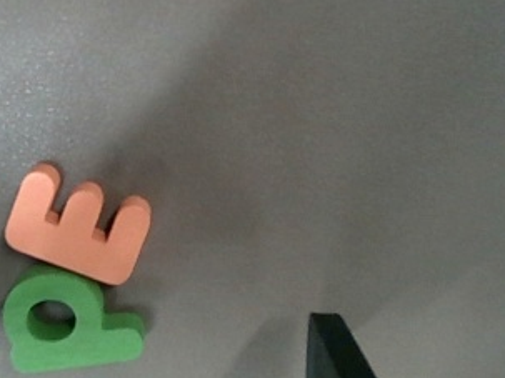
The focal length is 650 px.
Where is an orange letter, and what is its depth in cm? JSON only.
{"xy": [77, 227], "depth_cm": 15.3}
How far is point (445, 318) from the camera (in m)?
0.16
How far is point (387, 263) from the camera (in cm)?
16.0
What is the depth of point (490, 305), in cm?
16.1
